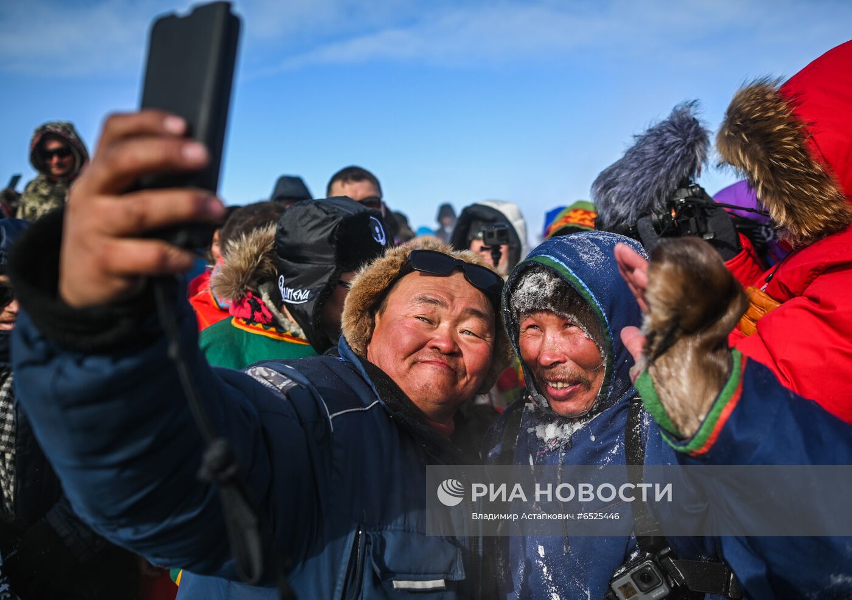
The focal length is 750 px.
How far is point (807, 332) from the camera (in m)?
0.912
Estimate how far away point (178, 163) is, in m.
0.577
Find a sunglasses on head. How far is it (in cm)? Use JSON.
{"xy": [453, 264], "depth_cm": 118.1}
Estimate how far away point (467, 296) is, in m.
1.161
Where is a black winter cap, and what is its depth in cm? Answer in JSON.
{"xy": [323, 255], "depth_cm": 128.0}
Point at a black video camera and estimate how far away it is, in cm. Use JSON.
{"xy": [689, 221], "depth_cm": 124.0}
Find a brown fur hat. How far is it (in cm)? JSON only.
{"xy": [381, 282], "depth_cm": 117.3}
